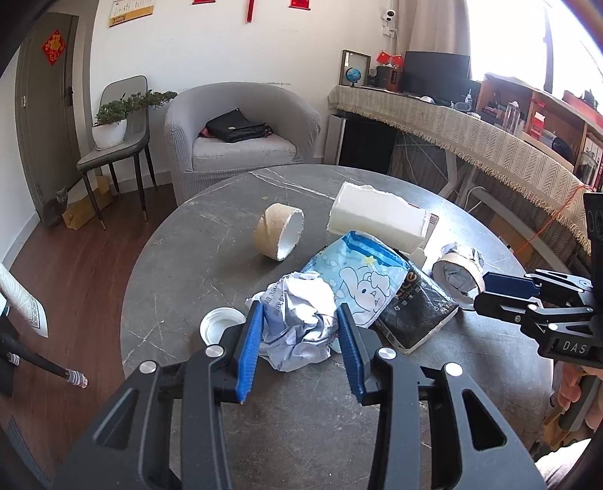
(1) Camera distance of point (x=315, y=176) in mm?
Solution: 346 millimeters.
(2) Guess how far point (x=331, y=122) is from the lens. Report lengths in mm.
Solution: 1449 millimeters.
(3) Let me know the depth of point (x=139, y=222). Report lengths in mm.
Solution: 1060 millimeters.
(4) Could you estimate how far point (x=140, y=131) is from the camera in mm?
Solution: 1001 millimeters.
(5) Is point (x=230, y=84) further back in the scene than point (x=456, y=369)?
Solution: Yes.
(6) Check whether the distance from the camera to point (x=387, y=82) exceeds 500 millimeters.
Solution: Yes.
